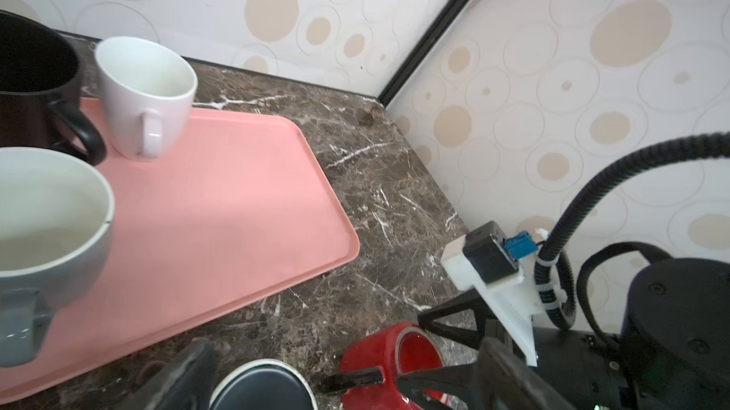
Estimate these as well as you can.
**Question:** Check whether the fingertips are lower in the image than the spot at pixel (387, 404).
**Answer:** No.

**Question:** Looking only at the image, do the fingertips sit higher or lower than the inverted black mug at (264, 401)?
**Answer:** The fingertips are higher in the image.

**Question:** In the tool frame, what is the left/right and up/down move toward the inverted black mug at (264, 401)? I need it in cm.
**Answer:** Go 5.2 cm left and 10.5 cm down.

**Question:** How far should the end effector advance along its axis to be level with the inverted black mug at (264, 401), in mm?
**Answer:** Around 43 mm to go.

